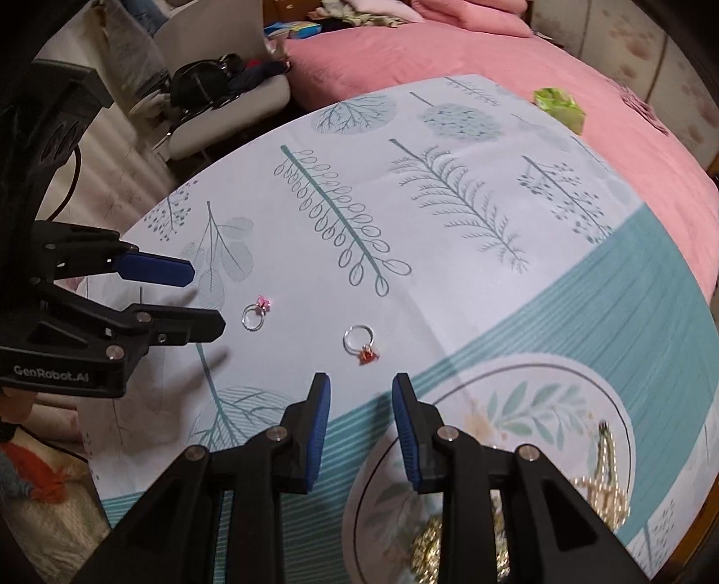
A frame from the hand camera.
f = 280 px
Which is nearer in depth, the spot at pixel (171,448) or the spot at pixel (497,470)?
The spot at pixel (497,470)
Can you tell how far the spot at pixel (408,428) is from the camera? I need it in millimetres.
85 mm
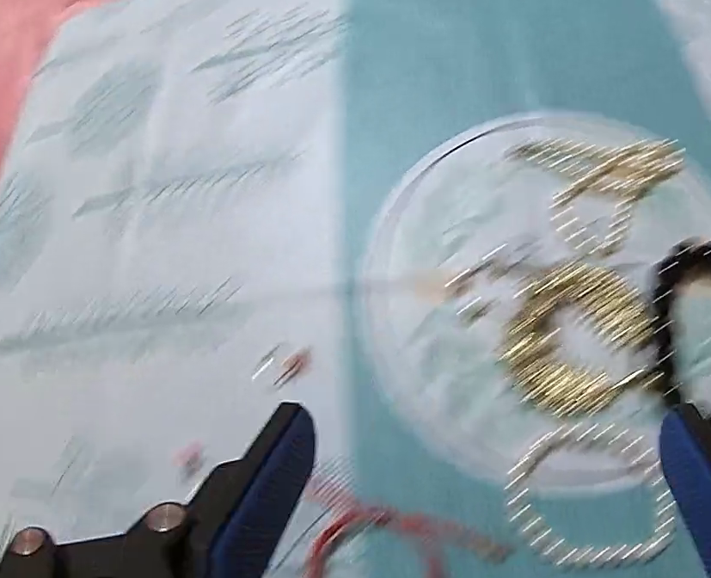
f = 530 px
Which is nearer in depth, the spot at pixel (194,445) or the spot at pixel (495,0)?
The spot at pixel (194,445)
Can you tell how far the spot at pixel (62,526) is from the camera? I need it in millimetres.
248 mm
